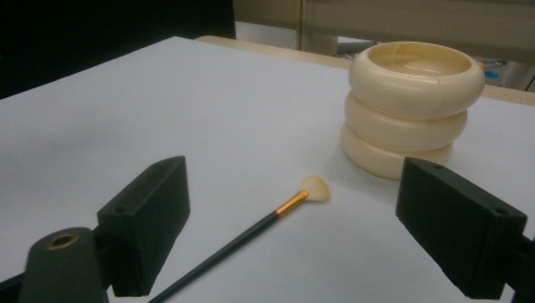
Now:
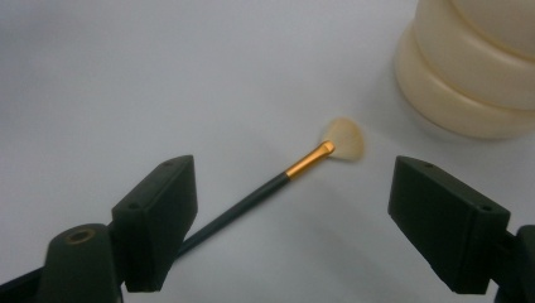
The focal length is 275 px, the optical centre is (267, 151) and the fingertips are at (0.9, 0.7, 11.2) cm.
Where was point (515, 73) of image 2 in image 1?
[407, 128]
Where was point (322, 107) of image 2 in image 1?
[296, 171]
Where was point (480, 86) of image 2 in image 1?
[393, 141]
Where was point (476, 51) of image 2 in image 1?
[382, 120]
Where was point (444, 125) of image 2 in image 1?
[384, 175]
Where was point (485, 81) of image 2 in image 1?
[394, 136]
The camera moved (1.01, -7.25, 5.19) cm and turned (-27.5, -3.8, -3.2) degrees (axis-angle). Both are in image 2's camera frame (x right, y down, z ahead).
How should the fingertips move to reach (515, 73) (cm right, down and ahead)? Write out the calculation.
In image 1: (407, 128)
Lens distortion: small
Corrected for the turn = (407, 128) rotated by (27.5, 3.8, 3.2) degrees = (464, -16)
Disparity in y = -16 − 73 = -89 px
Pixels from centre = -16 − 151 = -167 px
Depth = (focal length × move down − pixels from centre × move ahead) ÷ disparity = (275 × (-7.25) − (-167) × 5.19) ÷ (-89) = (-1993.75 − (-866.73)) ÷ (-89) = -1127.02 ÷ (-89) = 12.7 cm
Right of the camera = (x − centre x) × depth ÷ focal length = (515 − 267) × 12.7 ÷ 275 = 11.5 cm
Down from the camera = (y − centre y) × depth ÷ focal length = (73 − 151) × 12.7 ÷ 275 = -3.6 cm
From the fingertips = (right, down, depth) − fingertips = (11.5, -3.6, 12.7) − (0.9, 0.7, 11.2) = (10.6, -4.3, 1.5) cm
Is that point where the fingertips would close? no
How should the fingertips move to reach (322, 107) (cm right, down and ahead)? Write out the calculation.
In image 1: (296, 171)
Lens distortion: small
Corrected for the turn = (296, 171) rotated by (27.5, 3.8, 3.2) degrees = (321, 34)
Disparity in y = 34 − 107 = -73 px
Pixels from centre = 34 − 151 = -117 px
Depth = (focal length × move down − pixels from centre × move ahead) ÷ disparity = (275 × (-7.25) − (-117) × 5.19) ÷ (-73) = (-1993.75 − (-607.23)) ÷ (-73) = -1386.52 ÷ (-73) = 19.0 cm
Right of the camera = (x − centre x) × depth ÷ focal length = (322 − 267) × 19.0 ÷ 275 = 3.8 cm
Down from the camera = (y − centre y) × depth ÷ focal length = (107 − 151) × 19.0 ÷ 275 = -3.0 cm
From the fingertips = (right, down, depth) − fingertips = (3.8, -3.0, 19.0) − (0.9, 0.7, 11.2) = (2.9, -3.7, 7.8) cm
Is that point where the fingertips would close? no
